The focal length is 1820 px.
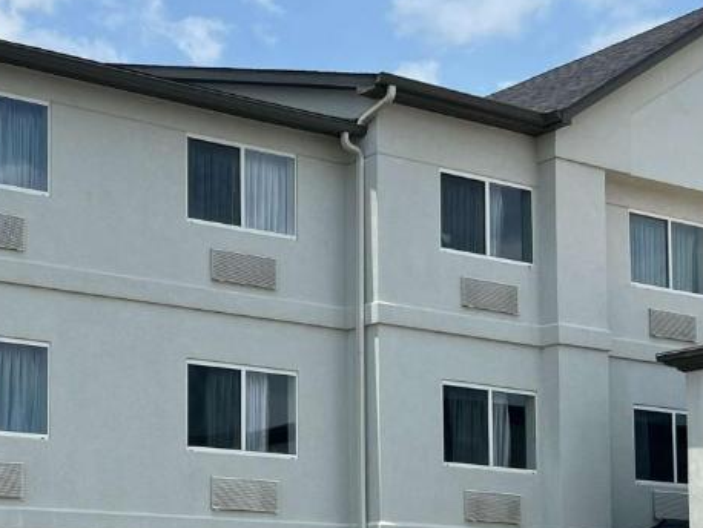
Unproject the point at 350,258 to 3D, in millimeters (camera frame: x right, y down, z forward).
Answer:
(-14, -71, 24348)

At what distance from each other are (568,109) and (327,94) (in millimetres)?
3426

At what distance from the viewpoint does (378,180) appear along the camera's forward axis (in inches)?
950

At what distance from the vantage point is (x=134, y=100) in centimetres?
2264

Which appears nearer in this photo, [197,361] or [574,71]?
[197,361]

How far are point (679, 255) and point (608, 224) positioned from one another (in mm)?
1583

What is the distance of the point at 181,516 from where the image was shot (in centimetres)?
2207

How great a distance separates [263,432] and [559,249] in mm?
5177

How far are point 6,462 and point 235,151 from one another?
5.41m

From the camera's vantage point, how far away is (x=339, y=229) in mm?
24449

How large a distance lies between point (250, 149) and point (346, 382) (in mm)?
3308

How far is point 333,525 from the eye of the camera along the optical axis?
23.5 meters

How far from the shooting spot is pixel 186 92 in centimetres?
2286

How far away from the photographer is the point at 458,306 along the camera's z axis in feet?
81.3

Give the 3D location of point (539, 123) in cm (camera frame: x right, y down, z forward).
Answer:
(260, -195, 2564)

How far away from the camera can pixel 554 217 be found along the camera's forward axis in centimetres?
2559

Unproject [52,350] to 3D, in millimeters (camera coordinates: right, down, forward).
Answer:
(-3522, 1025, 21338)

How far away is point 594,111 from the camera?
26.3m

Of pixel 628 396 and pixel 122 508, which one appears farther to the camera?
pixel 628 396

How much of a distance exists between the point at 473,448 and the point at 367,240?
3206 millimetres
